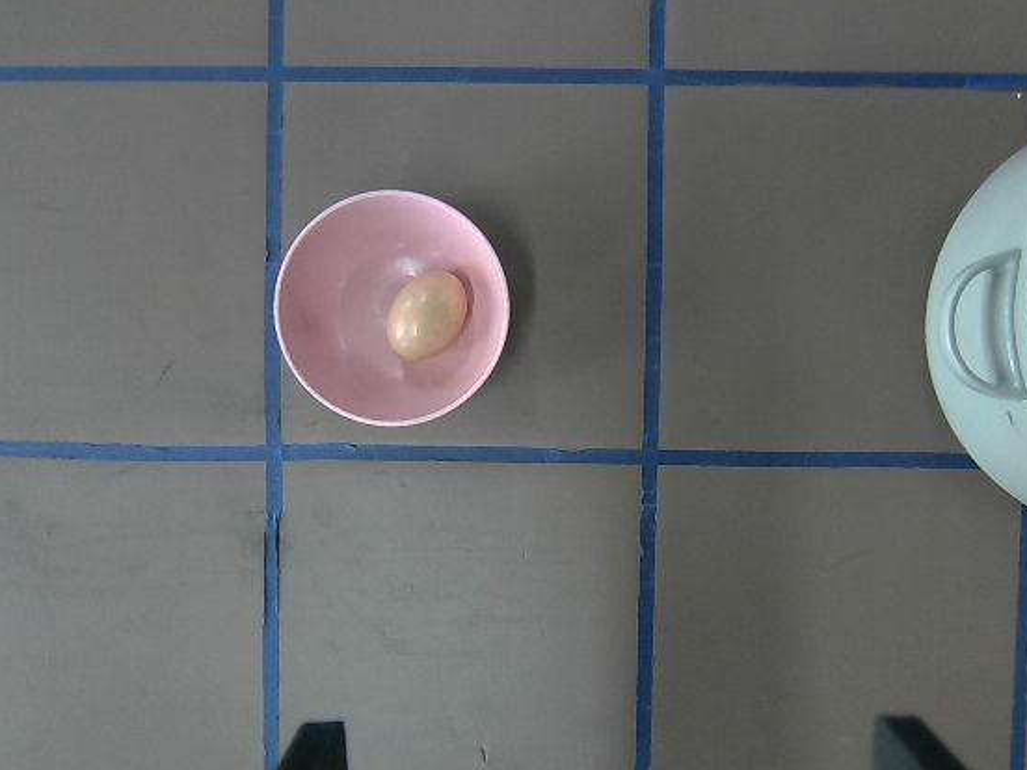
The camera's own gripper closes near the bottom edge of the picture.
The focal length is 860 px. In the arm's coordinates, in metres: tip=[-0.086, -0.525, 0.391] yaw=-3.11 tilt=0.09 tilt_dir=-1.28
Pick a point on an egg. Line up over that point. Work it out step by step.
Egg: pixel (426, 315)
Spot straight below the gripper: (571, 508)
Error right in the picture ≈ -0.085 m
Error up in the picture ≈ 0.120 m
Picture right, in the arm's axes = (cos(yaw), sin(yaw)) = (cos(-3.11), sin(-3.11)) = (-1.000, -0.032)
Picture up, in the arm's axes = (-sin(yaw), cos(yaw)) = (0.032, -1.000)
Move = error right × picture right + error up × picture up = -0.085 × (-1.000, -0.032) + 0.120 × (0.032, -1.000) = (0.089, -0.117) m
New position = tip + move = (-0.086, -0.525) + (0.089, -0.117) = (0.003, -0.642) m
Distance to move = √(0.089² + (-0.117)²) = 0.147 m
Already lined up (within 0.02 m)? 0.147 ≥ 0.02, so no
